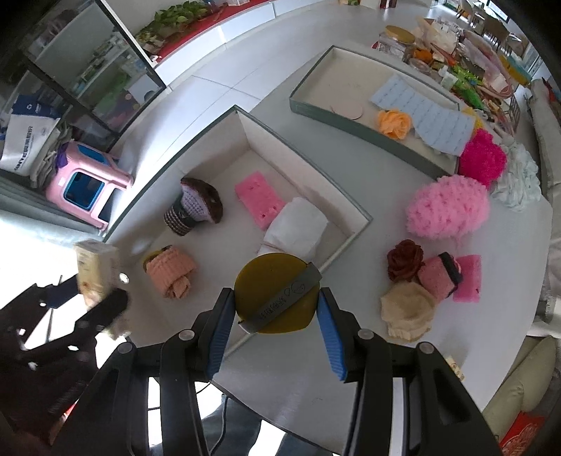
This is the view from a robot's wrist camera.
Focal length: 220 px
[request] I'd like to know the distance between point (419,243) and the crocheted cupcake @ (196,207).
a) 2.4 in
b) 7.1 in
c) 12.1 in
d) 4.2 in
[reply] c
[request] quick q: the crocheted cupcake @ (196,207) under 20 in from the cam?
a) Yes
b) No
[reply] a
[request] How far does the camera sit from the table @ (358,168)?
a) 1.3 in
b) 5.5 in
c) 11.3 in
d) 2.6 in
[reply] c
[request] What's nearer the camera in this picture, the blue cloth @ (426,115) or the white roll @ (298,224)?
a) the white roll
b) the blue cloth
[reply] a
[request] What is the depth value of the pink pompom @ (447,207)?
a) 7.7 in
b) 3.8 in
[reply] a
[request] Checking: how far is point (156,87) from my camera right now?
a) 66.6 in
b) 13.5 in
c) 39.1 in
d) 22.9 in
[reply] c
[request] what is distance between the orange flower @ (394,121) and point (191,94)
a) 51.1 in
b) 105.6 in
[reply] a
